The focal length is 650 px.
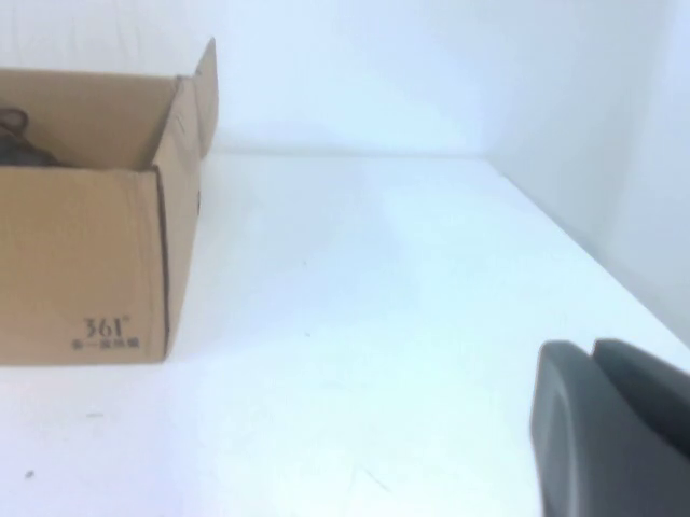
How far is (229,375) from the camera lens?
1.288ft

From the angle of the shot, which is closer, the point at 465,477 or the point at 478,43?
the point at 465,477

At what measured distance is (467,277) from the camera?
1.730 feet

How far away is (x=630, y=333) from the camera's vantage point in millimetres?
473

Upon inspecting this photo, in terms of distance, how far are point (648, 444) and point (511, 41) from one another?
2.338 feet

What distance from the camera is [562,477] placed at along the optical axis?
104 millimetres

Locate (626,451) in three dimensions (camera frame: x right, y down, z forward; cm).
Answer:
(3.5, 2.2, 7.9)

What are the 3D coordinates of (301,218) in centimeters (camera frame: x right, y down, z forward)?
(-3.2, -4.4, 60.2)

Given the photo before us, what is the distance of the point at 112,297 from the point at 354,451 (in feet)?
0.516

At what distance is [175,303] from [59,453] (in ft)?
0.360

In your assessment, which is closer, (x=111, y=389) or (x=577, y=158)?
(x=111, y=389)

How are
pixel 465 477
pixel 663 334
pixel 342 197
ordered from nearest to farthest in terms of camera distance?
pixel 465 477, pixel 663 334, pixel 342 197

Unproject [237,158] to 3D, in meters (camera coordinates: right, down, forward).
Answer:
(-0.110, -0.120, 0.725)

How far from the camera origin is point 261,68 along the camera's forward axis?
2.313 feet

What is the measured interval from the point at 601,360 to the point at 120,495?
263 mm

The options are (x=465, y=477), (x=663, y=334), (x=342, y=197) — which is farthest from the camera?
(x=342, y=197)

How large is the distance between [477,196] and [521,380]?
0.313 meters

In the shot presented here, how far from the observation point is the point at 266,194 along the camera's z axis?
644 mm

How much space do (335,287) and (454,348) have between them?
0.348 ft

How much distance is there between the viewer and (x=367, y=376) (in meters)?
0.403

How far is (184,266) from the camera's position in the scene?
45.4 cm

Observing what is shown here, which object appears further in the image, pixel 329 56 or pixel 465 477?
pixel 329 56

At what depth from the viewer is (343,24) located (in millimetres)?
692
